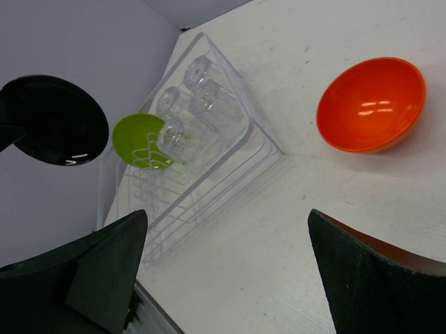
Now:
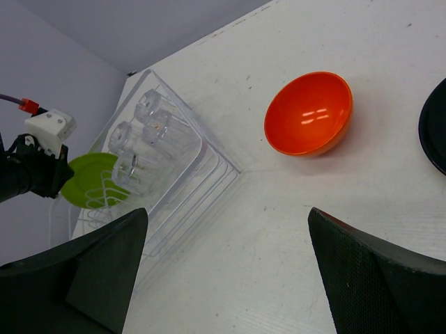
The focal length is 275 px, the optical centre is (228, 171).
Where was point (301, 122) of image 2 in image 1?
[358, 113]
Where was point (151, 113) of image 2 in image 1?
[200, 80]
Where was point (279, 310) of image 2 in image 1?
[302, 299]
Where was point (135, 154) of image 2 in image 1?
[181, 122]
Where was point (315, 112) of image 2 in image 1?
[377, 103]
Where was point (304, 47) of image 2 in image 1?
[378, 20]
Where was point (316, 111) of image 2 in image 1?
[378, 102]
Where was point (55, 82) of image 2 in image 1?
[111, 35]
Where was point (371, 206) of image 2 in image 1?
[422, 218]
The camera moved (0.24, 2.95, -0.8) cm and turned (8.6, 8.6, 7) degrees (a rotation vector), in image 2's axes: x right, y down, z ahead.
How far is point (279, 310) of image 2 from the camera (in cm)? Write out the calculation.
In image 1: (302, 299)
Lens distortion: small
Without the rotation = (302, 299) rotated by (-8.6, -8.6, -7) degrees = (282, 339)
Parallax in y = 339 - 310 = 29 px
Pixels from centre = 339 - 171 = 168 px
Depth = (focal length * move down - pixels from centre * move ahead) / parallax = (275 * 2.95 - 168 * (-0.8)) / 29 = (811.25 - (-134.4)) / 29 = 945.65 / 29 = 32.6 cm
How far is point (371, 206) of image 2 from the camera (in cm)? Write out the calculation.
In image 1: (422, 218)
Lens distortion: small
Without the rotation = (422, 218) rotated by (-8.6, -8.6, -7) degrees = (377, 235)
Parallax in y = 235 - 206 = 29 px
Pixels from centre = 235 - 171 = 64 px
Depth = (focal length * move down - pixels from centre * move ahead) / parallax = (275 * 2.95 - 64 * (-0.8)) / 29 = (811.25 - (-51.2)) / 29 = 862.45 / 29 = 29.7 cm
